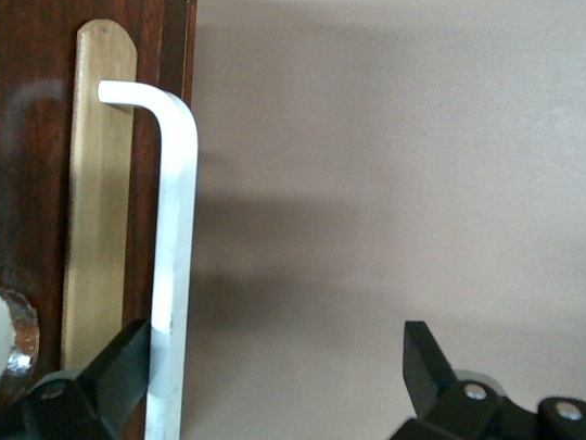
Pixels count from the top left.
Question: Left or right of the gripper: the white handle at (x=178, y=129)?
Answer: left

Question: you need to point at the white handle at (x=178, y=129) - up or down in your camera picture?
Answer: up

